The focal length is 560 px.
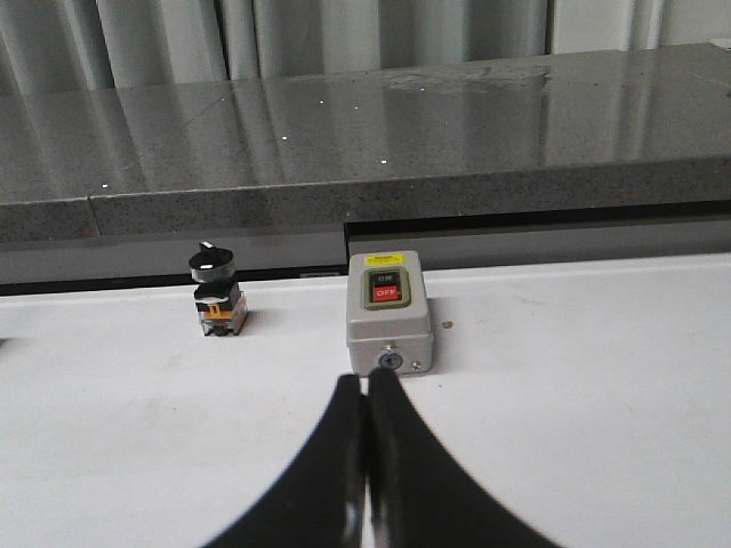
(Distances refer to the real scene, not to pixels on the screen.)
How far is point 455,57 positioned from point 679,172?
539mm

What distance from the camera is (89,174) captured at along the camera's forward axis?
53.8 cm

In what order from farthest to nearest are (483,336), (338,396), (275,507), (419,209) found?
(419,209) → (483,336) → (338,396) → (275,507)

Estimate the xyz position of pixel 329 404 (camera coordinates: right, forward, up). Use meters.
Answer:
(-0.007, 0.097, -0.025)

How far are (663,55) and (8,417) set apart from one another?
0.92 metres

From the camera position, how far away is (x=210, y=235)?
49.8 centimetres

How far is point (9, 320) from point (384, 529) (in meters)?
0.53

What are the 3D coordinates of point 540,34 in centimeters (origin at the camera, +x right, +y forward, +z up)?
(27.4, 90.5, 36.5)

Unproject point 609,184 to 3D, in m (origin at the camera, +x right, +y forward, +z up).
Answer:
(0.194, 0.457, 0.063)

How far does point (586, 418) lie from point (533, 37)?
742 mm

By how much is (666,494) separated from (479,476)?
9.2cm

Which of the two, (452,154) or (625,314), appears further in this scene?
(452,154)

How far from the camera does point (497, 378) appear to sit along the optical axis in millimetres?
372

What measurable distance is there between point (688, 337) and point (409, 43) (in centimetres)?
68.2

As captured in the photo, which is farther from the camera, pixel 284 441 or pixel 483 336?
pixel 483 336

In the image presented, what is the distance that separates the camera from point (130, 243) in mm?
508

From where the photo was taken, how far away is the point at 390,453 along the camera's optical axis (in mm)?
82

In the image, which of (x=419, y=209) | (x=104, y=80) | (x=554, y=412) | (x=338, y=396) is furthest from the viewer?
(x=104, y=80)

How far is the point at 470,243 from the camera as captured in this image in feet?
1.63

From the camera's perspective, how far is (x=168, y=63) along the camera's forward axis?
93.7cm

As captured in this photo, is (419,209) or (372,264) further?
(419,209)

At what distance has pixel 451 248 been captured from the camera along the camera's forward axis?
0.50 meters

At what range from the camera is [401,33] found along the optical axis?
0.91m
